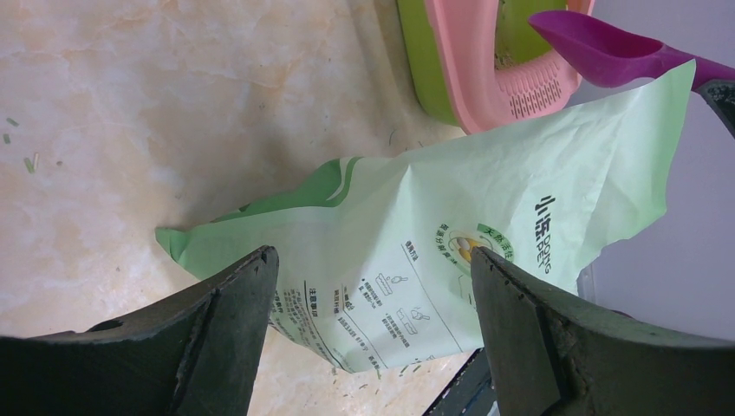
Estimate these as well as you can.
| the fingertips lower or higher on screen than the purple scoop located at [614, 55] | Lower. |
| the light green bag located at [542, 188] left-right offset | Right by 0.088 m. |
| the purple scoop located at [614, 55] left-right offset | Right by 0.220 m. |
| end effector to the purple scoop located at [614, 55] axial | 0.244 m. |
